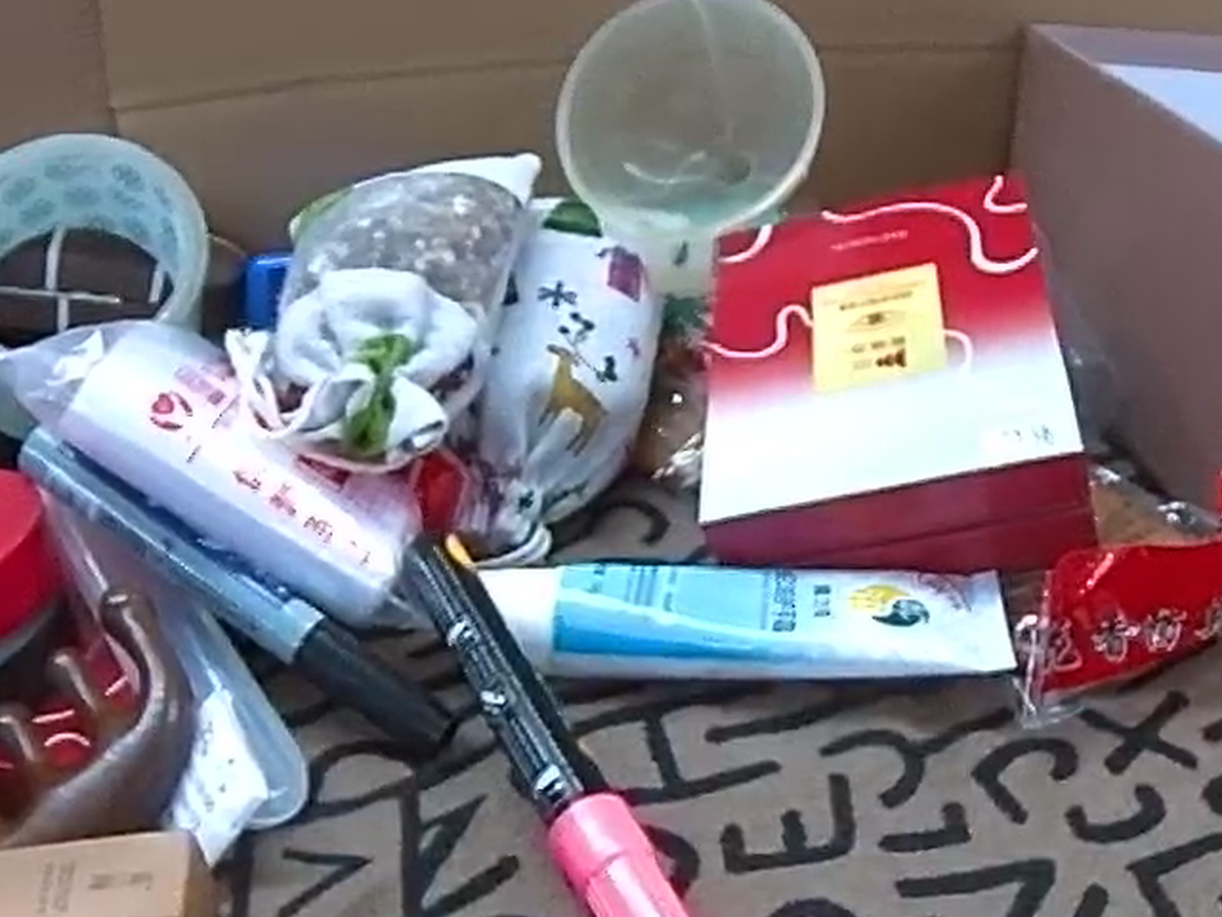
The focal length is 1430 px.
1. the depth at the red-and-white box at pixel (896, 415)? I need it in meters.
It's 0.381 meters away.
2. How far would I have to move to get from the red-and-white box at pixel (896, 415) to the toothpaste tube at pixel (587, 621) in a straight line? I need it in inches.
approx 3.9 inches
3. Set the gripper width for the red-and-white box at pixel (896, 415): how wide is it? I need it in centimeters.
It measures about 10.1 centimeters.
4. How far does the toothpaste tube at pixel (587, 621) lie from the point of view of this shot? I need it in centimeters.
Somewhere near 35.6 centimeters.
